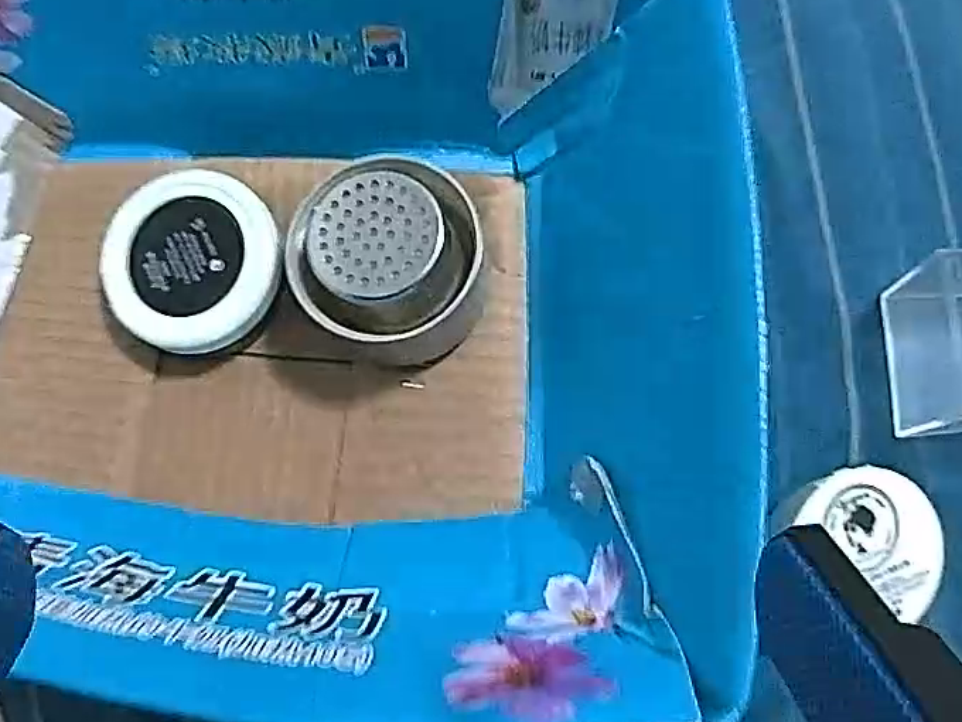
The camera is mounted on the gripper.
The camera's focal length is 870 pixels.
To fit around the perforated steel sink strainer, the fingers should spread 69 mm.
